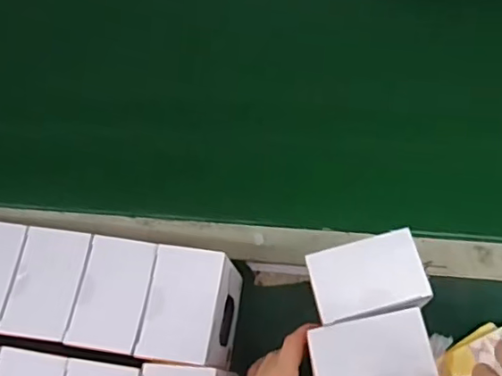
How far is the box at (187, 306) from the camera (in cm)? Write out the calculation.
Endpoints: (198, 248), (181, 364)
Actual size ≈ 11.2 cm
Apparent size = √((198 − 181)² + (364 − 248)²) = 117 px
Focal length ≈ 560 px
Distance = focal length × actual size / apparent size = 560 × 11.2 / 117 = 53.6 cm
